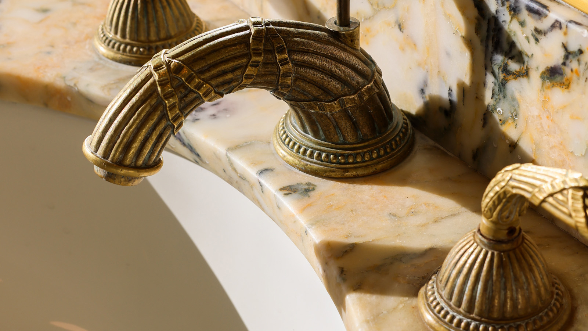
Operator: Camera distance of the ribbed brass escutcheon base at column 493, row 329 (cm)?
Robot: About 59.6 centimeters from the camera.
